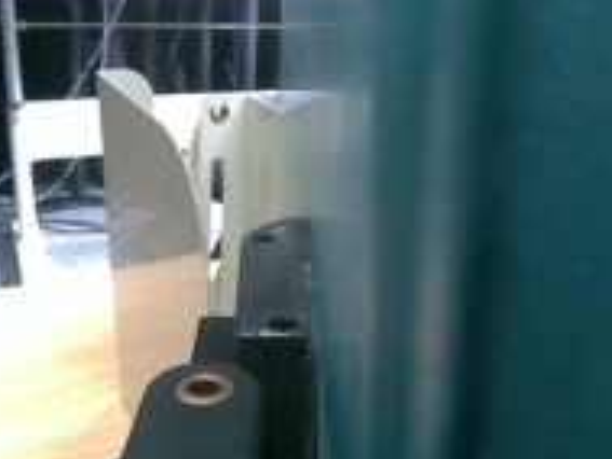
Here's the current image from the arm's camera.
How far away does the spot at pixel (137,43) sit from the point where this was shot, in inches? 77.1
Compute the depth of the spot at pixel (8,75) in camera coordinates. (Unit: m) 1.679
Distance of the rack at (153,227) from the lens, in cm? 25.0
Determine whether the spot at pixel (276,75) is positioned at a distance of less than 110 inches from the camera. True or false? True.
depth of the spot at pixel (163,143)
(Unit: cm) 22.2
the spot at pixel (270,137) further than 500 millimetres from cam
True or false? False.
